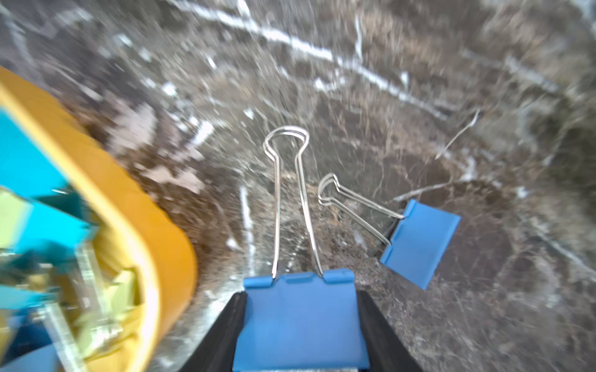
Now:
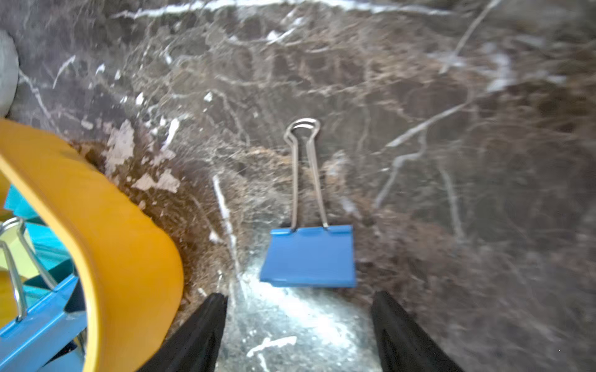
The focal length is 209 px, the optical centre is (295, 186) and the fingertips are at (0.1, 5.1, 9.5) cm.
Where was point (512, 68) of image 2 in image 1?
[476, 169]
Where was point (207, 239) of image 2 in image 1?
[224, 245]
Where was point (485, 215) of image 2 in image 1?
[448, 262]
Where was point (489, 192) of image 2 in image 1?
[452, 247]
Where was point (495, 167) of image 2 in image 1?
[458, 231]
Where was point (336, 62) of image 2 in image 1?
[367, 124]
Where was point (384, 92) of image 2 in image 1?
[398, 159]
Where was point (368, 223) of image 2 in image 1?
[371, 254]
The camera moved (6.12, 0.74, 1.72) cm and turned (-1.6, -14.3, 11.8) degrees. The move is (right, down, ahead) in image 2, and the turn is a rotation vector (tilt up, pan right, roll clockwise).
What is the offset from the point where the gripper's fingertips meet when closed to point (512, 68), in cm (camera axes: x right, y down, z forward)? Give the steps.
In image 1: (476, 169)
Lens distortion: small
Without the rotation = (476, 169) rotated by (1.6, 14.3, -11.8) degrees = (585, 101)
Disparity in x = 585 - 512 = 73 px
Pixels from centre = 585 - 295 = 290 px
Depth = (focal length * move right - pixels from centre * move ahead) / disparity = (209 * 6.12 - 290 * 1.72) / 73 = (1279.08 - 498.8) / 73 = 780.28 / 73 = 10.7 cm
Right of the camera ≈ 11.2 cm
Down from the camera ≈ -5.7 cm
Offset = (right, down, depth) - fingertips = (11.2, -5.7, 10.7) - (0.1, 5.1, 9.5) = (11.1, -10.8, 1.2) cm
Between the fingers? no
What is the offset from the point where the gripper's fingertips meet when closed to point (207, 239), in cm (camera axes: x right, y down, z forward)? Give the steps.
In image 1: (224, 245)
Lens distortion: small
Without the rotation = (224, 245) rotated by (1.6, 14.3, -11.8) degrees = (291, 244)
Disparity in x = 291 - 207 = 84 px
Pixels from centre = 291 - 295 = -4 px
Depth = (focal length * move right - pixels from centre * move ahead) / disparity = (209 * 6.12 - (-4) * 1.72) / 84 = (1279.08 - (-6.88)) / 84 = 1285.96 / 84 = 15.3 cm
Right of the camera ≈ -6.5 cm
Down from the camera ≈ 3.7 cm
Offset = (right, down, depth) - fingertips = (-6.5, 3.7, 15.3) - (0.1, 5.1, 9.5) = (-6.6, -1.4, 5.8) cm
Between the fingers? no
